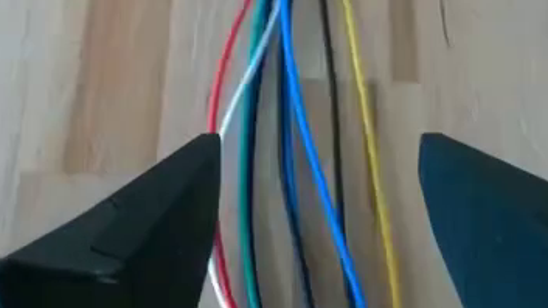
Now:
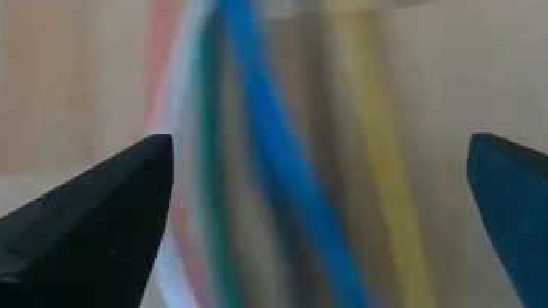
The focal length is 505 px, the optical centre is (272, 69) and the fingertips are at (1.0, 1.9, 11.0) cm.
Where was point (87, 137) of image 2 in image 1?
[148, 150]
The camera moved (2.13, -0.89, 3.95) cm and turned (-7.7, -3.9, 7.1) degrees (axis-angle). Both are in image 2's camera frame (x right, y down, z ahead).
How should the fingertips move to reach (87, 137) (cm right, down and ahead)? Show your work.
Match in image 1: (148, 150)
Lens distortion: small
Without the rotation = (148, 150) rotated by (7.7, 3.9, -7.1) degrees = (192, 93)
Shift in x = 192 - 87 = 105 px
Pixels from centre = 192 - 272 = -80 px
Depth = (focal length * move right - pixels from centre * move ahead) / shift = (505 * 2.13 - (-80) * 3.95) / 105 = (1075.65 - (-316)) / 105 = 1391.65 / 105 = 13.3 cm
Right of the camera = (x - centre x) * depth / focal length = (87 - 272) * 13.3 / 505 = -4.9 cm
Down from the camera = (y - centre y) * depth / focal length = (137 - 69) * 13.3 / 505 = 1.8 cm
Offset = (right, down, depth) - fingertips = (-4.9, 1.8, 13.3) - (1.0, 1.9, 11.0) = (-5.9, -0.1, 2.3) cm
Between the fingers? no
